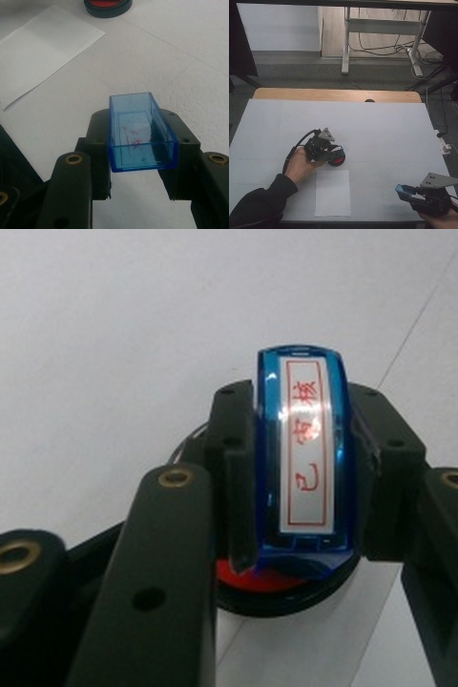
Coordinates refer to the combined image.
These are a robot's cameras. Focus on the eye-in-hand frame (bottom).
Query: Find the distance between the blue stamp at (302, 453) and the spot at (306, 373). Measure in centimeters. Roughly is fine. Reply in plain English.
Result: The actual distance between the blue stamp at (302, 453) and the spot at (306, 373) is close to 2 cm.
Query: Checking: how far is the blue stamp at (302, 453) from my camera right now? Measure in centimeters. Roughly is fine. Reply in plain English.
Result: The distance from the camera to the blue stamp at (302, 453) is 10 cm.
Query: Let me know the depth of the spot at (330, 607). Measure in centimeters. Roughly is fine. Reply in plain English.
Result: The range from the camera to the spot at (330, 607) is 13 cm.
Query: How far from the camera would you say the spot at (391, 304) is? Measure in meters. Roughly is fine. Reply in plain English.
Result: The spot at (391, 304) appears at a camera distance of 0.18 m.
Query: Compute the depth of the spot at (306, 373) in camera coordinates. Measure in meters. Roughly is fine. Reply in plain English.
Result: The spot at (306, 373) appears at a camera distance of 0.11 m.
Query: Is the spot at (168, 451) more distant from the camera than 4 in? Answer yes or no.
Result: Yes.
